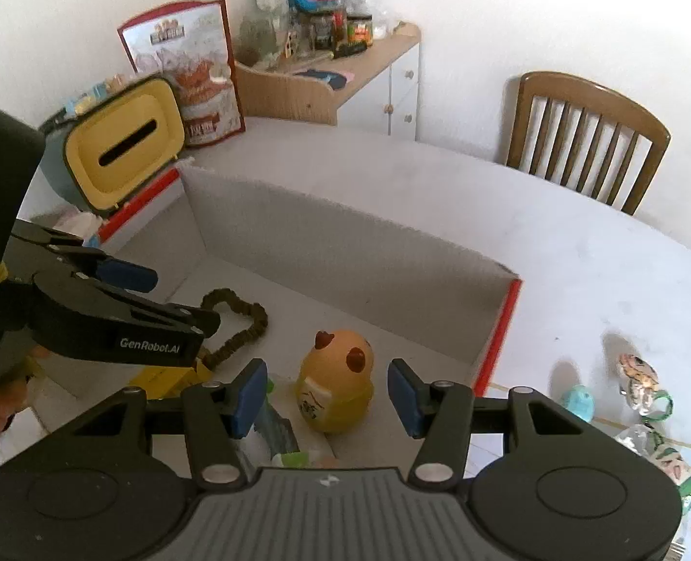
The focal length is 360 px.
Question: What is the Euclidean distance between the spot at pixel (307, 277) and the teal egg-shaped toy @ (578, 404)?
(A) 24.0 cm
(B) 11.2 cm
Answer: (A) 24.0 cm

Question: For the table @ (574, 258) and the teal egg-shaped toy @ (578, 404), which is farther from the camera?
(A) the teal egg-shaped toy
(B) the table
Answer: (B) the table

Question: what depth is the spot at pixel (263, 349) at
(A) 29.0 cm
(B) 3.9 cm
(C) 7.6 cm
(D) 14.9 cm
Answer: (A) 29.0 cm

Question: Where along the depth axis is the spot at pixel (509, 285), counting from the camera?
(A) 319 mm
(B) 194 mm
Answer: (B) 194 mm

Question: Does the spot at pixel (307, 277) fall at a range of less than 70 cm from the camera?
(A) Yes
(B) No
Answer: (A) Yes

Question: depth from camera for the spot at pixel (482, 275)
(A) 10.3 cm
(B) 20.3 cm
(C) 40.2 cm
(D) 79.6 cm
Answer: (B) 20.3 cm

